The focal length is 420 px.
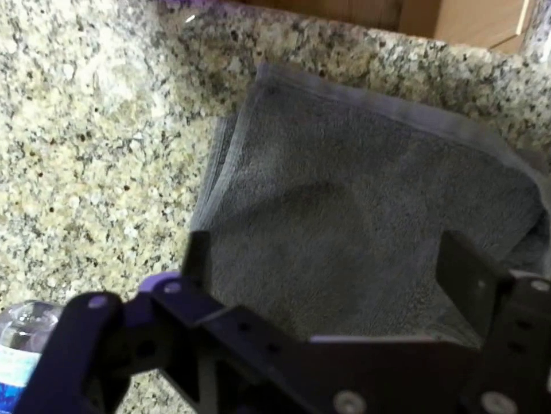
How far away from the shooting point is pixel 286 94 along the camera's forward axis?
34.5cm

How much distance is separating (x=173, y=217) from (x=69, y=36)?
182mm

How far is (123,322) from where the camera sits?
0.350ft

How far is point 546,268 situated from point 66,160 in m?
0.421

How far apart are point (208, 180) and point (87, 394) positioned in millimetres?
284

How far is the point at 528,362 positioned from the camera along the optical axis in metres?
0.083

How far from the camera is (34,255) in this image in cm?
38.4

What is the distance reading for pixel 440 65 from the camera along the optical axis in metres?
0.360

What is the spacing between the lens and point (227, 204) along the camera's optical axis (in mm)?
350

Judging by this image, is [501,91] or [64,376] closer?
[64,376]

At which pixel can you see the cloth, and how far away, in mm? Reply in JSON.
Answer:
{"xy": [343, 230], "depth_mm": 354}

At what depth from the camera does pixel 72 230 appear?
1.249 ft

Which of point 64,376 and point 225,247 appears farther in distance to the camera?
point 225,247

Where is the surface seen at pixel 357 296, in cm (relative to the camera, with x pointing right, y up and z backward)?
(6.8, -7.5, -35.7)

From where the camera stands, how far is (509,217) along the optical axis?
0.344 meters

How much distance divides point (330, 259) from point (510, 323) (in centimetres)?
25.9

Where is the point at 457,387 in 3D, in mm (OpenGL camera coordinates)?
(35, -35, -85)
